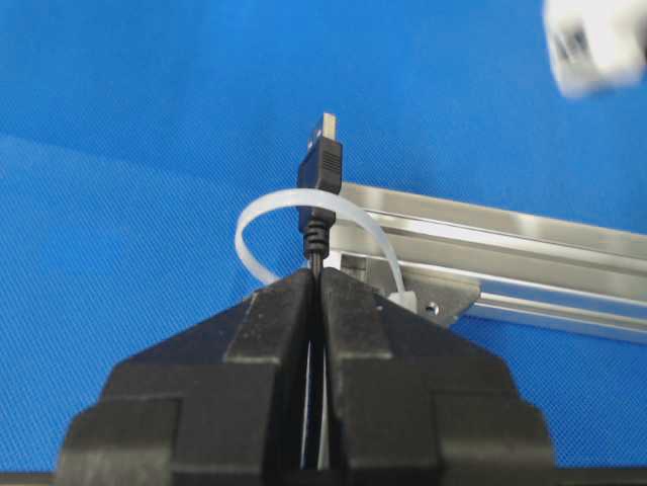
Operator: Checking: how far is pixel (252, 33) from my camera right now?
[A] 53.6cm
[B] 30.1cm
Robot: B
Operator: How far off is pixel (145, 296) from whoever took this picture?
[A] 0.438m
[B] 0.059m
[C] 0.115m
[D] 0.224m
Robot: D
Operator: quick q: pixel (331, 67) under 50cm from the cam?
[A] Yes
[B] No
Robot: A
